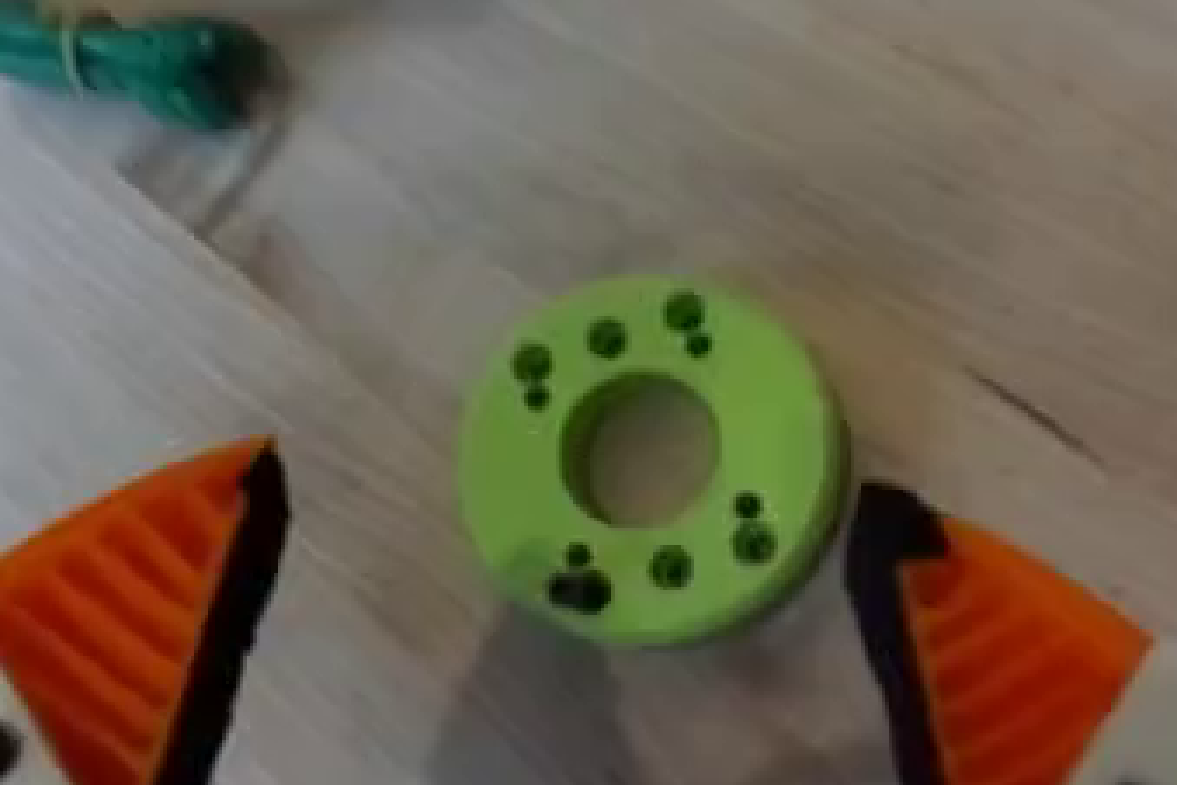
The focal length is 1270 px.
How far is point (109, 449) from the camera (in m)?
0.353
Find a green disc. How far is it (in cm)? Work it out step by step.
Location: (640, 585)
Endpoints: (460, 461), (841, 461)
Size in pixels = 841 − 460 = 381 px
Actual size ≈ 8.8 cm
Distance = focal length × actual size ÷ size in pixels = 1270 × 8.8 ÷ 381 = 29.3 cm
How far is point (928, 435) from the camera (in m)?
0.291
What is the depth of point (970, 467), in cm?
28.7
